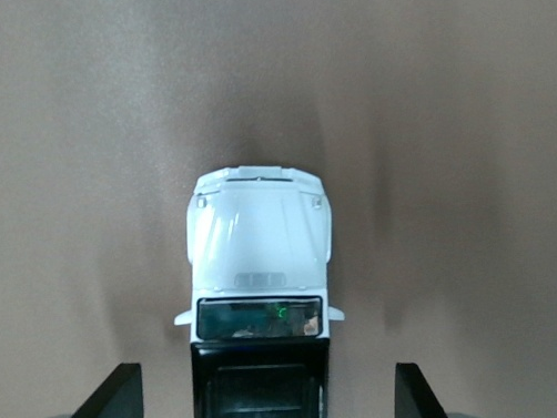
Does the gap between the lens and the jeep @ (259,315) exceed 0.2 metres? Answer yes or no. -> No.
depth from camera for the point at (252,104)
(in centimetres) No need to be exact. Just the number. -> 17
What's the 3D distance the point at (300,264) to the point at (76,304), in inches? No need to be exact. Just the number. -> 4
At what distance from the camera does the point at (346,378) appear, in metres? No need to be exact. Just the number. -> 0.19
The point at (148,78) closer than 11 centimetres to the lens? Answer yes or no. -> No.
